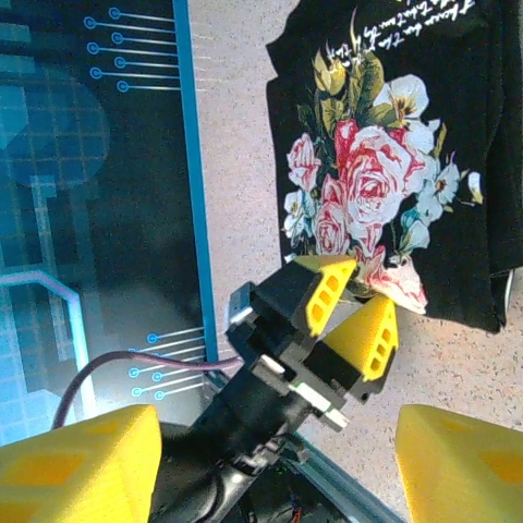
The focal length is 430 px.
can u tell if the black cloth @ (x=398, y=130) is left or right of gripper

right

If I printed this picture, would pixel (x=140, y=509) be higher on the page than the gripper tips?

no

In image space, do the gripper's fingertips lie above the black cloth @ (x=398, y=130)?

no

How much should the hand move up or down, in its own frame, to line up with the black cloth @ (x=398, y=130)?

3.0 cm up

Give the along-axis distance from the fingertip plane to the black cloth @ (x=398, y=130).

roughly 21.6 cm

